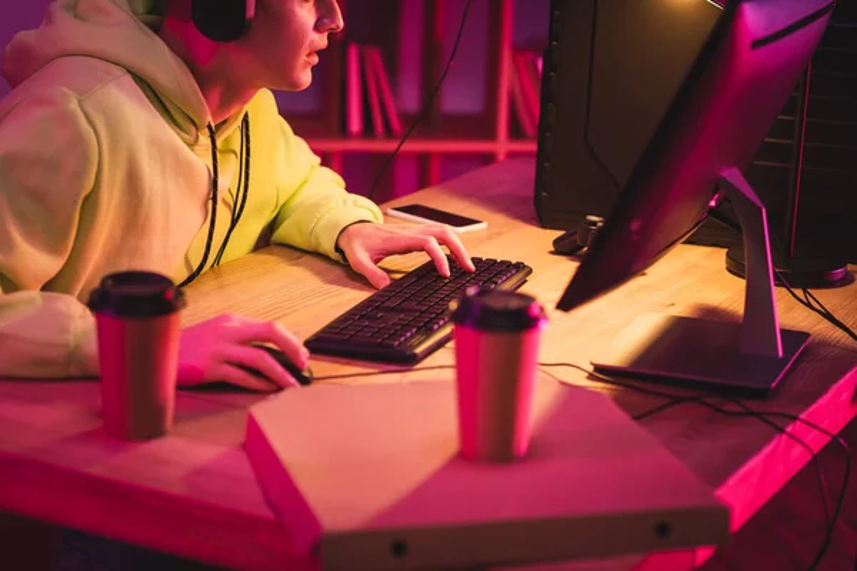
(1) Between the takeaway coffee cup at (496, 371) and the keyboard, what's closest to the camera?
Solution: The takeaway coffee cup
